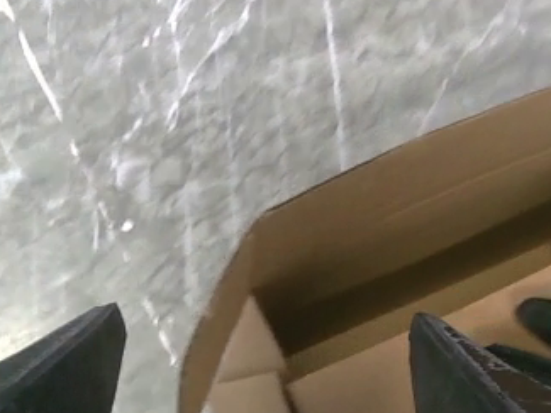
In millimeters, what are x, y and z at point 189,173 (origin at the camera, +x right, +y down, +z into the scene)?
(-53, -20, 415)

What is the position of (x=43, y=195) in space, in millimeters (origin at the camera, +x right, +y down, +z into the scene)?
(-135, -6, 391)

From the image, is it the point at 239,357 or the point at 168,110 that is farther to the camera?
the point at 168,110

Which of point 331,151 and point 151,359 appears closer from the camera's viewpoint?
point 151,359

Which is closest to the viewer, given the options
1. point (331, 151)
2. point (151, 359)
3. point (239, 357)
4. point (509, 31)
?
point (239, 357)

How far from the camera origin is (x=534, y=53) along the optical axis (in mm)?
501

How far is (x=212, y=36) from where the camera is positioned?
0.444 meters

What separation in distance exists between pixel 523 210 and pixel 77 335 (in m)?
0.267

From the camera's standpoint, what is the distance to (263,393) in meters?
0.230

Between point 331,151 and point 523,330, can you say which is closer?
point 523,330

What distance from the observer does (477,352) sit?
0.113 meters

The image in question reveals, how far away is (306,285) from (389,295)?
0.118 metres

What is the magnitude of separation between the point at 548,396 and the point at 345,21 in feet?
1.345

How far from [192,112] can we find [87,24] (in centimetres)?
8.6

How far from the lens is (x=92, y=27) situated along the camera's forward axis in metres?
0.427

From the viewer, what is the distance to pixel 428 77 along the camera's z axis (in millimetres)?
473

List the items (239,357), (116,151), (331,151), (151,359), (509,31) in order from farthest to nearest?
(509,31) → (331,151) → (116,151) → (151,359) → (239,357)

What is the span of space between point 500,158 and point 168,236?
0.217m

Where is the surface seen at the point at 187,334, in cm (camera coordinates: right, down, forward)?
(-5.1, 7.5, 38.7)

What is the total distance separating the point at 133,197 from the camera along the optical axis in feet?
1.321

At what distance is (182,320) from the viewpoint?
0.389 meters

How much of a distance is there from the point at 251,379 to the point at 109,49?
0.264 m

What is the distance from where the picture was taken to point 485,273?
0.428 metres
